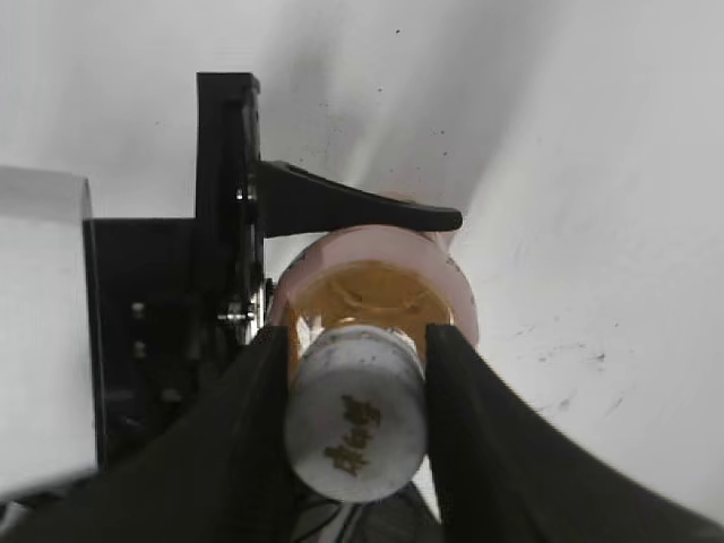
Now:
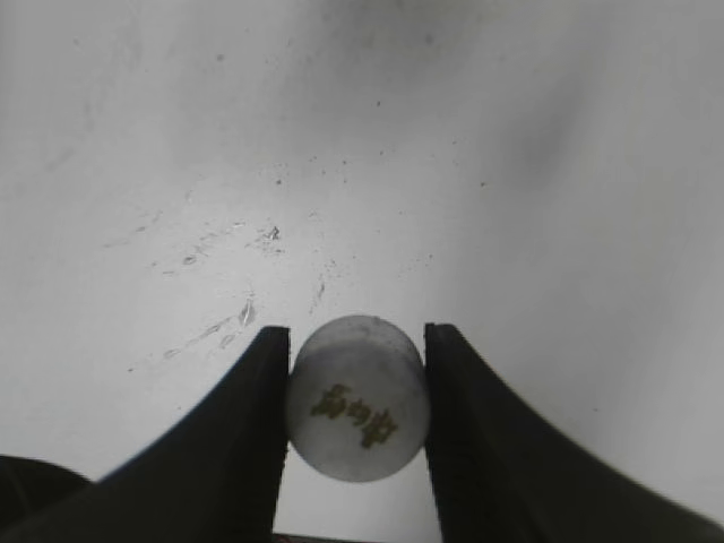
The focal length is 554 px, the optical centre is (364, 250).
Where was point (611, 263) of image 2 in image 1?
out of view
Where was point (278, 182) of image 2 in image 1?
[618, 327]
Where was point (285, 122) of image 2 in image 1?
[635, 292]
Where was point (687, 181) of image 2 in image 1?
out of view
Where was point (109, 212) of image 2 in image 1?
[507, 318]
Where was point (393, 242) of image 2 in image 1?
[680, 383]
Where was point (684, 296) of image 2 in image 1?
out of view
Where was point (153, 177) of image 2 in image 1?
[542, 305]
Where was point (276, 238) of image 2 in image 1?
[604, 360]
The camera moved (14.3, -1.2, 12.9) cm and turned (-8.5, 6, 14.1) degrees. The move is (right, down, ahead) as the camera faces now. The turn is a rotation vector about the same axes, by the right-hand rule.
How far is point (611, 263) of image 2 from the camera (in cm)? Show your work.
In image 1: out of view, so can't triangulate
Depth by eye ≈ 22.4 cm
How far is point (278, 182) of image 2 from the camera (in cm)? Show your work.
In image 1: (618, 327)
Lens distortion: small
Without the rotation = (618, 327) rotated by (8.5, -6, -14.1) degrees = (552, 189)
Shift in x = 552 − 278 = 274 px
Pixels from centre = 552 − 364 = 188 px
Depth = (focal length × move right − pixels from centre × move ahead) ÷ shift = (554 × 14.3 − 188 × 12.9) ÷ 274 = (7922.2 − 2425.2) ÷ 274 = 5497 ÷ 274 = 20.1 cm
